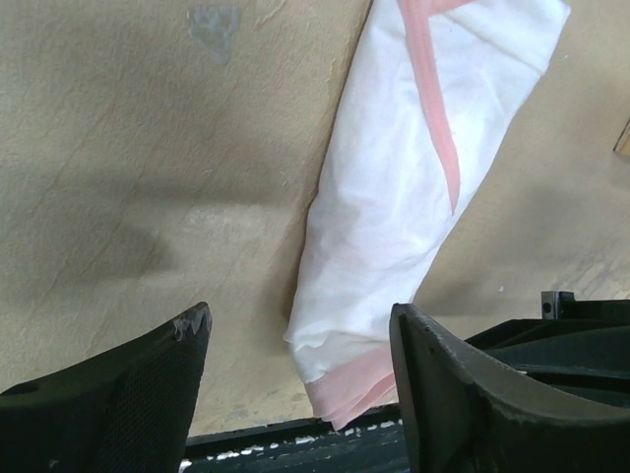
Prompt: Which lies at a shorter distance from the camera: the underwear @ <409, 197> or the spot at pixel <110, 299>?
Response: The spot at pixel <110, 299>

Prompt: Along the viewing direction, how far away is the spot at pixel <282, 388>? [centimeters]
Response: ~22.7 centimeters

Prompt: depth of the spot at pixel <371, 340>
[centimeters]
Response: ~19.9 centimeters

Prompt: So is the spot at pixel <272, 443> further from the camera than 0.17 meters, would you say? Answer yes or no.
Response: Yes

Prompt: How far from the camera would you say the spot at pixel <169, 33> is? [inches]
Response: ~5.1 inches

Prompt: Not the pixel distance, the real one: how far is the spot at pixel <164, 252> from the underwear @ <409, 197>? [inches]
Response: ~4.0 inches

